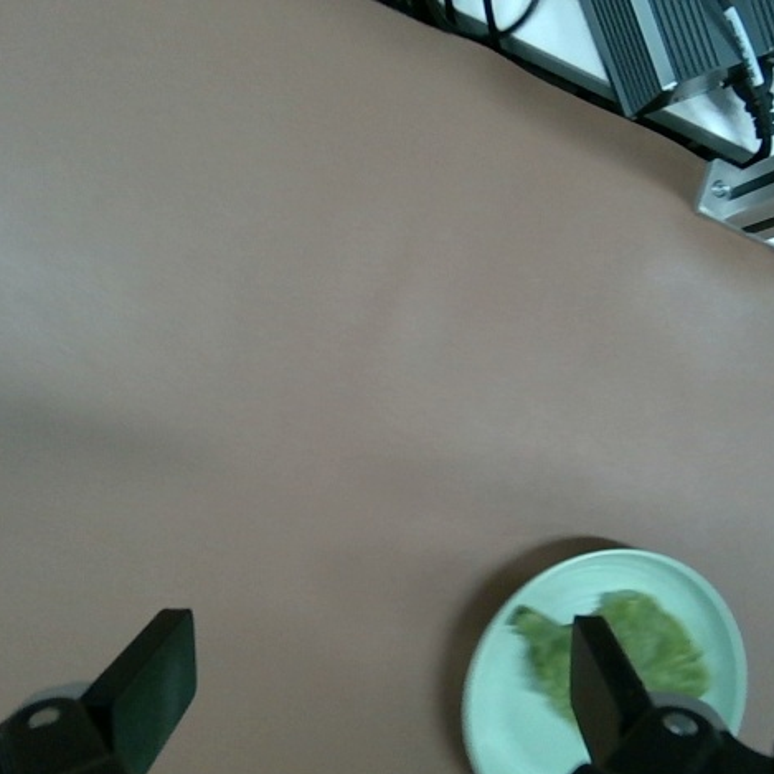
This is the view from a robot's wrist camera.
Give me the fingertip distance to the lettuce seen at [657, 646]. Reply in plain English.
Estimated at 34cm.
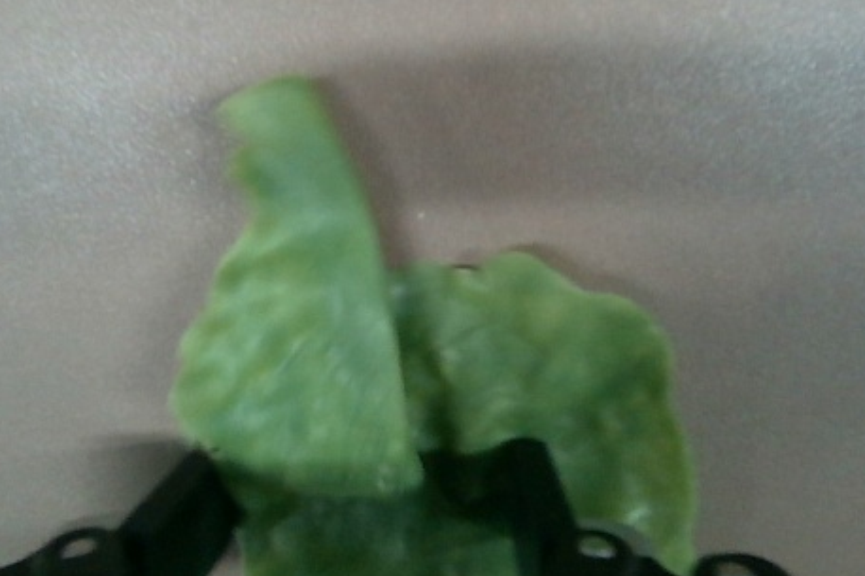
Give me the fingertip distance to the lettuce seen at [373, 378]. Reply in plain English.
Estimated at 5cm.
